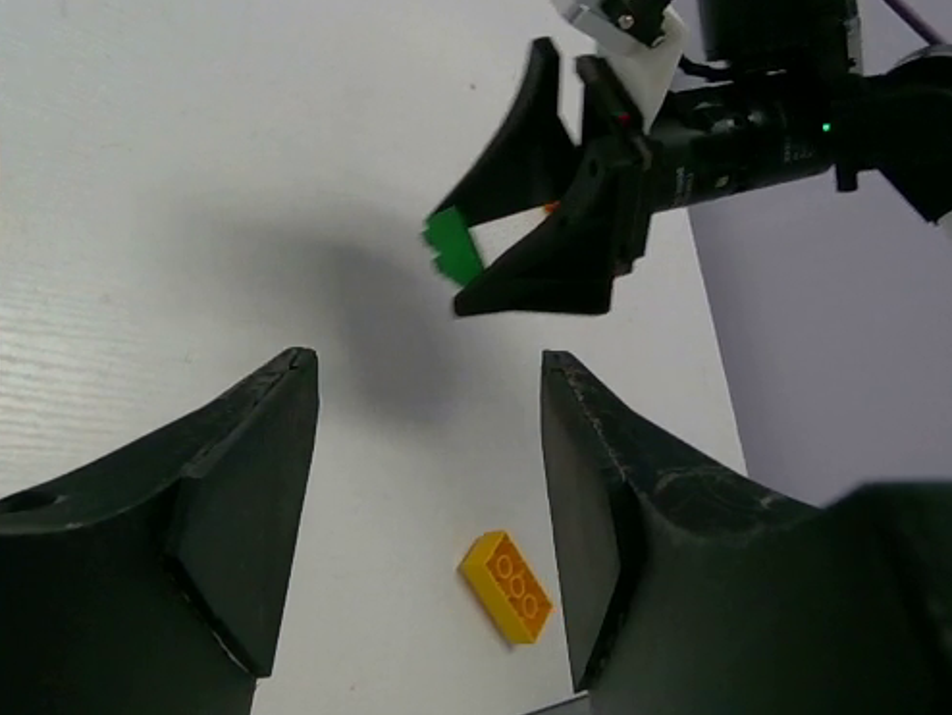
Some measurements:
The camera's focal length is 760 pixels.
Operator: How far should I advance the hand so its fingertips are level with the yellow block, in centimetres?
Robot: 7.5 cm
Operator: left or right for the yellow block
Robot: right
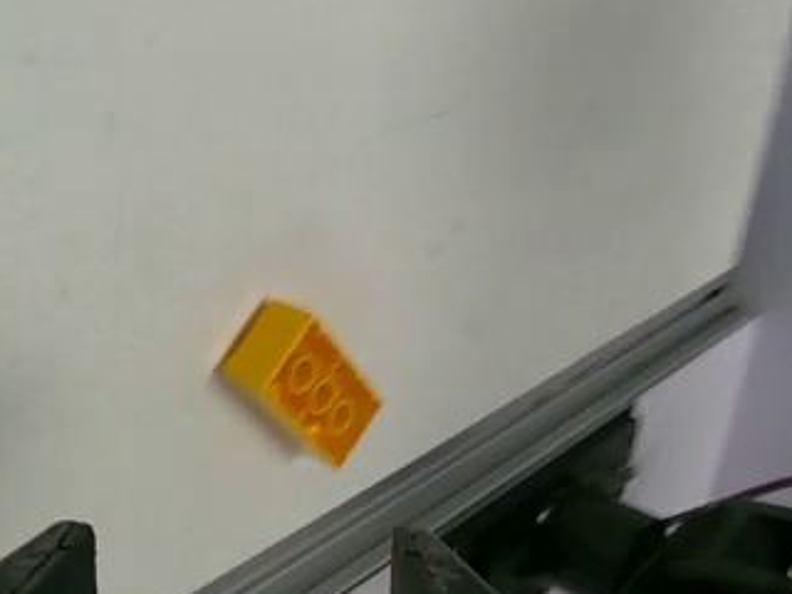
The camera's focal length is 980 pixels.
Operator: How far should I advance the hand so its fingertips are level with the yellow block, in centimetres?
Robot: 14.2 cm
